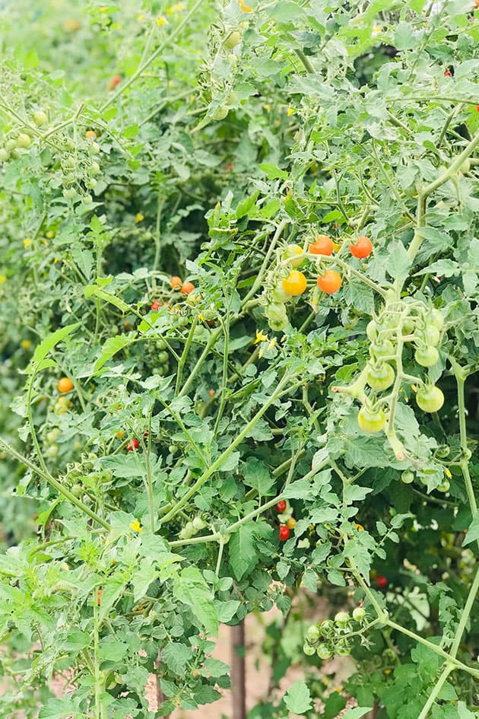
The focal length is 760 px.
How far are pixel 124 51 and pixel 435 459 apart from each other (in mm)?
1441

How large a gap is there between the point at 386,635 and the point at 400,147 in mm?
1049

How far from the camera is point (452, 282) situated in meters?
1.06

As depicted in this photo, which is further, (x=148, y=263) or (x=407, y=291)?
(x=148, y=263)

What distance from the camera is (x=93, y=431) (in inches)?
46.0

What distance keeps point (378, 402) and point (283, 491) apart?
0.28m

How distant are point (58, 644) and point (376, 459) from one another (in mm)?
468

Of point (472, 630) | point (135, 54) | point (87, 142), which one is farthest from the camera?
point (135, 54)

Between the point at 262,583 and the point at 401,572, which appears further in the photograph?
the point at 401,572

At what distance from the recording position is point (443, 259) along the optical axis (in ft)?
3.46

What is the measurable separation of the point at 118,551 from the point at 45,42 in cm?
340

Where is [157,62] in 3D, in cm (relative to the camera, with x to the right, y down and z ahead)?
(-19, -68, 174)

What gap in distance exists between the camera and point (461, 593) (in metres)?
1.57

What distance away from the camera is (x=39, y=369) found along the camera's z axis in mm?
1025

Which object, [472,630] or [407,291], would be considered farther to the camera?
[472,630]

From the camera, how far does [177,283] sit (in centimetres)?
134

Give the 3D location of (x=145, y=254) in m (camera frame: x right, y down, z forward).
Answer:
(-0.21, -0.24, 1.71)

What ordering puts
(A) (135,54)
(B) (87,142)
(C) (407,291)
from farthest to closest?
1. (A) (135,54)
2. (B) (87,142)
3. (C) (407,291)

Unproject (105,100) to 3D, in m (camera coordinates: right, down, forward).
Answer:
(-0.31, -0.60, 1.77)

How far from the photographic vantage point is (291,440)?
1120 millimetres

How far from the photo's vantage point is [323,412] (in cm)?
116

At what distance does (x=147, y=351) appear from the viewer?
1.41m

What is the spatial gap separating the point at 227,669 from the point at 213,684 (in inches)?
4.2
